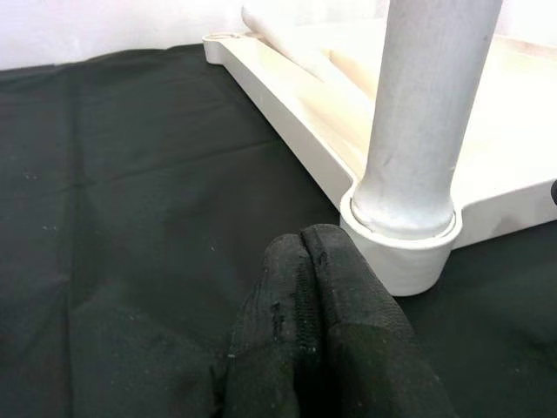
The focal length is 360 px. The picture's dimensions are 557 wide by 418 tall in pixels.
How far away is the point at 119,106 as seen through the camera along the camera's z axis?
403mm

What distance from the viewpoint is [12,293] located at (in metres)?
0.205

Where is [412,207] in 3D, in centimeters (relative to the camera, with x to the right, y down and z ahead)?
(6.1, 0.0, 16.5)

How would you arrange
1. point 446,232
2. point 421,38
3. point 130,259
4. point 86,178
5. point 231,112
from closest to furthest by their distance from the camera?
1. point 421,38
2. point 446,232
3. point 130,259
4. point 86,178
5. point 231,112

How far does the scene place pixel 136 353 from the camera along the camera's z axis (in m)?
0.177

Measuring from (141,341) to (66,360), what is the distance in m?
0.036

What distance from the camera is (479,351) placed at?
171mm

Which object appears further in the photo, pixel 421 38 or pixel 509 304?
pixel 509 304

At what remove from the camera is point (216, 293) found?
203 mm

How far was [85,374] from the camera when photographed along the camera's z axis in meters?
0.169

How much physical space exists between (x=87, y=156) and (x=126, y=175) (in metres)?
0.059

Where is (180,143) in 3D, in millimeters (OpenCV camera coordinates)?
(-96, -62, 336)

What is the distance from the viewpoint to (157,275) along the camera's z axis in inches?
8.43

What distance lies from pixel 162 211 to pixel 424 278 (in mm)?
183

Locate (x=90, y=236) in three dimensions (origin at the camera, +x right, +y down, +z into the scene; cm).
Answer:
(-13.2, 1.9, 24.2)

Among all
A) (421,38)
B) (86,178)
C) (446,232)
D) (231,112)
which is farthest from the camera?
(231,112)

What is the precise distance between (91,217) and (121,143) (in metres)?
0.107

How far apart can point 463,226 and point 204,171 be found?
0.200 metres

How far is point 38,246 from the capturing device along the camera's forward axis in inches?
9.24

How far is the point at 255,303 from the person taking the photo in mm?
66

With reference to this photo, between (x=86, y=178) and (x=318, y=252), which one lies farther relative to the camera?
(x=86, y=178)

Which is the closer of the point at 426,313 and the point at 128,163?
the point at 426,313
